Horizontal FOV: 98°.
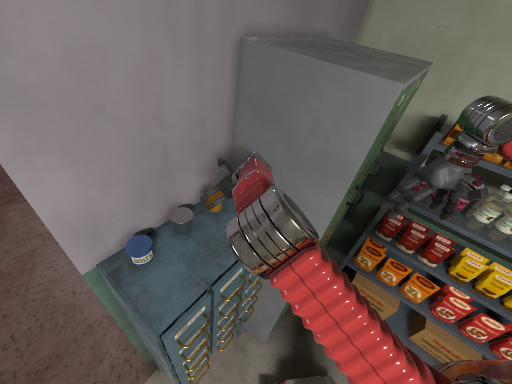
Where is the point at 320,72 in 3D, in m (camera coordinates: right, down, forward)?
(0.157, -0.291, 0.543)

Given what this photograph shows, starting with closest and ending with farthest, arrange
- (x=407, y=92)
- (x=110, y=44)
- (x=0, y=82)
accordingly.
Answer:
1. (x=0, y=82)
2. (x=110, y=44)
3. (x=407, y=92)

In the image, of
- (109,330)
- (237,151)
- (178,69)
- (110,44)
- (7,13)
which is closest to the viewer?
(7,13)

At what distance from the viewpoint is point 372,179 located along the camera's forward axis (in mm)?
1607

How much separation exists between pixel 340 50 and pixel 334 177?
1.384 feet

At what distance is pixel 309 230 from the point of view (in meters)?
0.266

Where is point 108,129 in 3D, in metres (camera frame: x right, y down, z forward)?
(-0.318, -0.135, 0.480)

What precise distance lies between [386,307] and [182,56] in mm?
1995

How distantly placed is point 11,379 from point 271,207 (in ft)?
6.917

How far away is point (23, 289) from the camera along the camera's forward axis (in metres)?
1.682

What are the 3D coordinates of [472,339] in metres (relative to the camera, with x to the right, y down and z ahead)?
(1.286, 0.876, 1.323)

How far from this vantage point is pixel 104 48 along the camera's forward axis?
0.406m

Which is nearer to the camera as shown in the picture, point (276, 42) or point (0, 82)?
point (0, 82)

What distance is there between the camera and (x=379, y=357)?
25.6 cm

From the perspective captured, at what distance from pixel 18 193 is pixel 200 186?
2.746m

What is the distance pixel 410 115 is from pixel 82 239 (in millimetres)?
1632

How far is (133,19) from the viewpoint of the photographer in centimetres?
41.8

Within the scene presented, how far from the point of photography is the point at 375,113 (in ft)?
1.674

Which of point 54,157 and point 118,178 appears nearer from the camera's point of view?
point 54,157

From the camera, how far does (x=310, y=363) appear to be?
1.585 m

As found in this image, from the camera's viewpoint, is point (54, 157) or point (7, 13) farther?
point (54, 157)

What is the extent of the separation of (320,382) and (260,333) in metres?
0.444

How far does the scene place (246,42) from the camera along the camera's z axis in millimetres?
628
